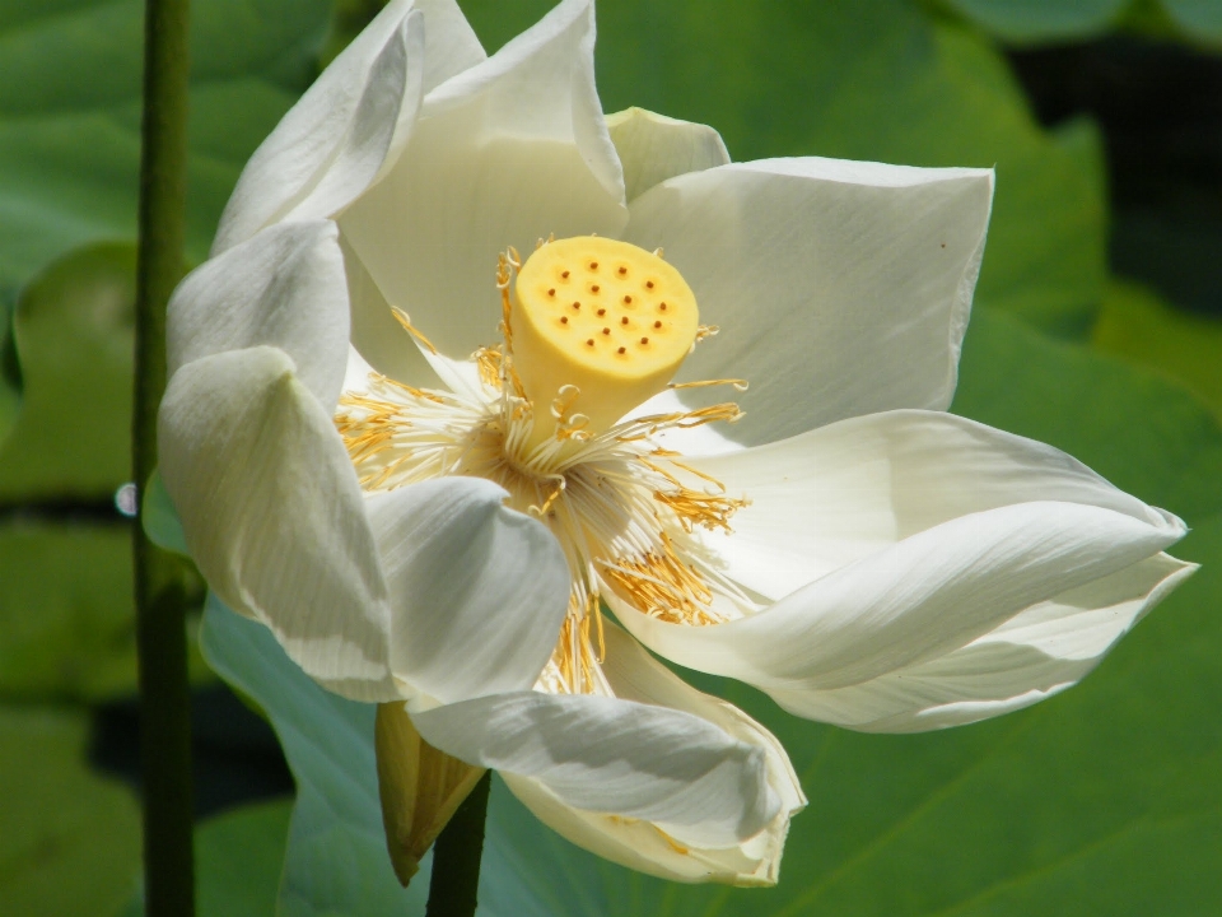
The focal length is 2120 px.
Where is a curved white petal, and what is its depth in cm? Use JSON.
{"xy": [914, 599], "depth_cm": 32.9}
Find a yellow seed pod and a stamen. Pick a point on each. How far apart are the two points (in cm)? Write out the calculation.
Yellow seed pod: at (598, 327), depth: about 37.1 cm
Stamen: at (710, 382), depth: about 40.2 cm
Gap across the image: about 2.3 cm
Depth gap = 40.2 - 37.1 = 3.1 cm
Total distance = sqrt(gap across the image^2 + depth gap^2) = sqrt(2.3^2 + 3.1^2) = 3.9 cm
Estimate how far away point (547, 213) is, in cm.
40.1
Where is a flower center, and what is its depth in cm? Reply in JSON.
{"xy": [575, 438], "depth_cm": 38.0}
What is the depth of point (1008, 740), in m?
0.455
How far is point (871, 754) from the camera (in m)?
0.454
